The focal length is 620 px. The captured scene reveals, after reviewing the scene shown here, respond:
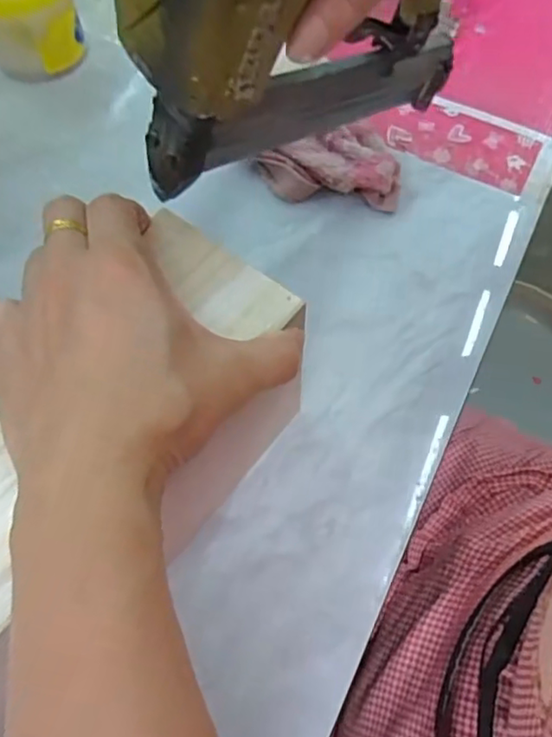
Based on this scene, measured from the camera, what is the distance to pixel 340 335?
0.428 metres

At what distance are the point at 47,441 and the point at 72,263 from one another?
82 millimetres

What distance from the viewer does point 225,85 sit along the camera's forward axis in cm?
23.8

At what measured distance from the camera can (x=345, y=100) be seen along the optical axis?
0.340 metres

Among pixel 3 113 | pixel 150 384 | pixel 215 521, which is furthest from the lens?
pixel 3 113

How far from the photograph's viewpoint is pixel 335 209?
47.7 cm

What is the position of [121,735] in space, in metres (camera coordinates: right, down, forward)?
(-0.041, 0.098, 0.164)

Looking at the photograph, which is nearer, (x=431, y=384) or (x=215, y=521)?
(x=215, y=521)

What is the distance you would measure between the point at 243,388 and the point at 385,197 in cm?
28.3

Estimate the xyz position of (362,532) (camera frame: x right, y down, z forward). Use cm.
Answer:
(5.2, 9.8, 36.4)

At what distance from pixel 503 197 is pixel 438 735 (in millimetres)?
382

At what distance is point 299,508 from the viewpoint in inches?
14.65

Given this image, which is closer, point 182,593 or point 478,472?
point 182,593

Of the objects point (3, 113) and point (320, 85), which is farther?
point (3, 113)

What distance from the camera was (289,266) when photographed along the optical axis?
45.3cm

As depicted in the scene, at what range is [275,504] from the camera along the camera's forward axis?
1.224ft

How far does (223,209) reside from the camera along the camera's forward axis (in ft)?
1.546

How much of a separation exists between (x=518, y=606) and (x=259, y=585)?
0.145 m

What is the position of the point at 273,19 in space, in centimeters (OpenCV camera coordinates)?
(0.0, -12.2, 22.2)

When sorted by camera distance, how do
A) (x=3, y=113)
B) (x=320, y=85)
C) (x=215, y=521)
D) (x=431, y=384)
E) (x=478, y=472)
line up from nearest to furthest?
1. (x=320, y=85)
2. (x=215, y=521)
3. (x=431, y=384)
4. (x=478, y=472)
5. (x=3, y=113)

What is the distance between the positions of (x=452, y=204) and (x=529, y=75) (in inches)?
7.45

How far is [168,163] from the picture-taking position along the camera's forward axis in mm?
289

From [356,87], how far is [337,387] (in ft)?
0.589
